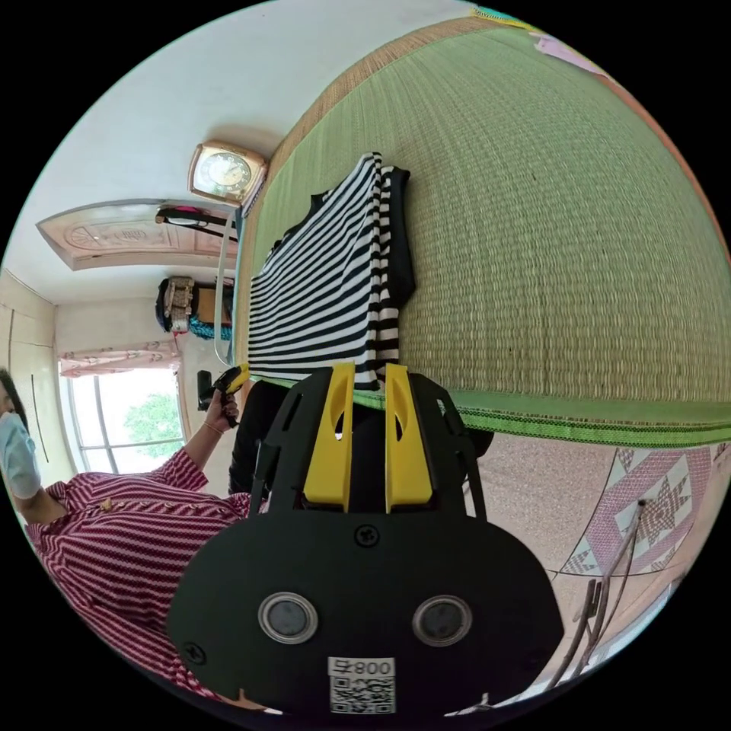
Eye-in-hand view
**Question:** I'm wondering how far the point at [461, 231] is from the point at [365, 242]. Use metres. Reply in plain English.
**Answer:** Roughly 0.133 meters.

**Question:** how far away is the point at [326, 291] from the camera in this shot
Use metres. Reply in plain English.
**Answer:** Roughly 0.371 meters.

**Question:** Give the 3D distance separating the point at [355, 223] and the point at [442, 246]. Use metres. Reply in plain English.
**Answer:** approx 0.168 meters

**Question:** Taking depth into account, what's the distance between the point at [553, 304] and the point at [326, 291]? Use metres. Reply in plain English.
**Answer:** Just about 0.345 meters.

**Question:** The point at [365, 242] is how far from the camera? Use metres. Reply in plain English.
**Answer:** It's roughly 0.267 meters from the lens.

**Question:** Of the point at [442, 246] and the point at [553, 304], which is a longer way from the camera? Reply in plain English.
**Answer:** I think the point at [442, 246].

